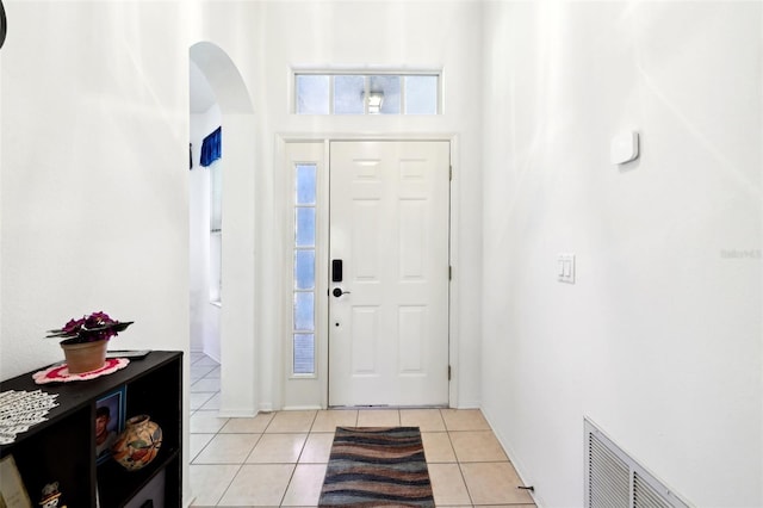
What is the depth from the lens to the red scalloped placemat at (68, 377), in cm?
92.3
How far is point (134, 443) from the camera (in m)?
1.02
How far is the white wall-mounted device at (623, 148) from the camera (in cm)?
108.9
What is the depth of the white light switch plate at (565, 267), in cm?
146.6
